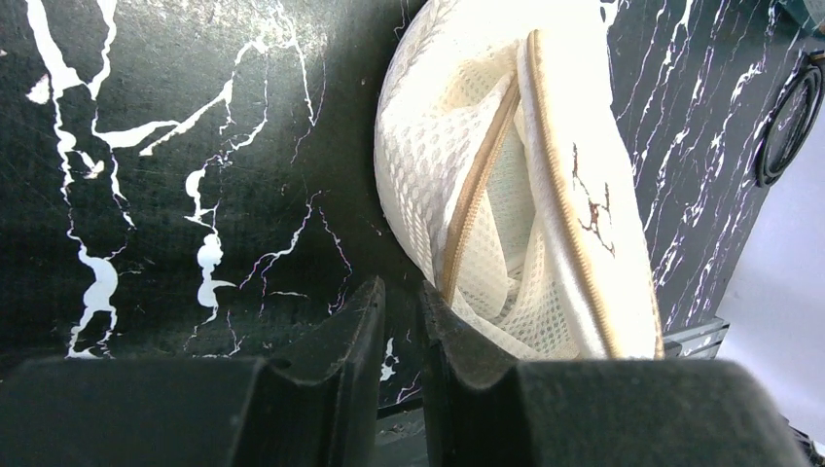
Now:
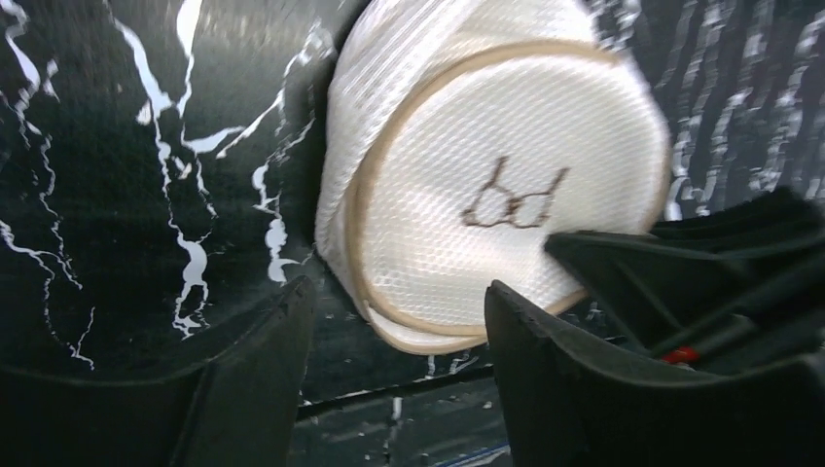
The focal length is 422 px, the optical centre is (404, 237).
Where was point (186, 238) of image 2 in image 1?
[90, 253]
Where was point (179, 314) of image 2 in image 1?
[75, 347]
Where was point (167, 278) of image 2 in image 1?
[61, 302]
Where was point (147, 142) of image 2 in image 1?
[41, 128]
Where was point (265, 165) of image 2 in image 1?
[202, 170]
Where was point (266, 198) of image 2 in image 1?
[200, 209]
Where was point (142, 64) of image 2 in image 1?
[39, 25]
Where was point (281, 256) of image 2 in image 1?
[214, 277]
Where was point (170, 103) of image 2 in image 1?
[79, 81]
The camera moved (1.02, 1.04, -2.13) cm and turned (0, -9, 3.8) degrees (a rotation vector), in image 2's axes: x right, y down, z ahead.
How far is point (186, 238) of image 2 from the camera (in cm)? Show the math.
In image 1: (90, 253)
Lens distortion: small
With the camera's turn undone = (90, 253) rotated by (0, 9, -3.8) degrees = (184, 268)
Shift in y = 268 - 238 = 30 px
Pixels from centre = 268 - 237 = 31 px
Depth = (focal length * move down - pixels from centre * move ahead) / shift = (422 * 1.04 - 31 * (-2.13)) / 30 = (438.88 - (-66.03)) / 30 = 504.91 / 30 = 16.8 cm
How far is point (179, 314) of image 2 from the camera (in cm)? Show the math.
In image 1: (75, 347)
Lens distortion: small
With the camera's turn undone = (75, 347) rotated by (0, 9, -3.8) degrees = (178, 354)
Shift in y = 354 - 314 = 40 px
Pixels from centre = 354 - 237 = 117 px
Depth = (focal length * move down - pixels from centre * move ahead) / shift = (422 * 1.04 - 117 * (-2.13)) / 40 = (438.88 - (-249.21)) / 40 = 688.09 / 40 = 17.2 cm
